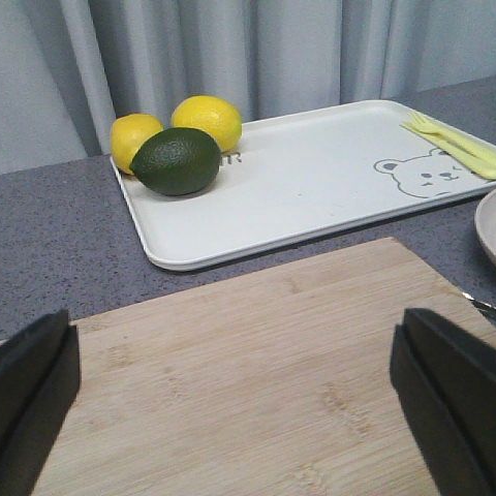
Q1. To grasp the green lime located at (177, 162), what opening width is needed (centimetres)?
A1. 8.2 cm

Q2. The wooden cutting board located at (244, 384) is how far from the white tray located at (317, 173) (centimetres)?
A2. 29.9 cm

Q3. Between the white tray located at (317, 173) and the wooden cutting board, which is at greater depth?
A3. the white tray

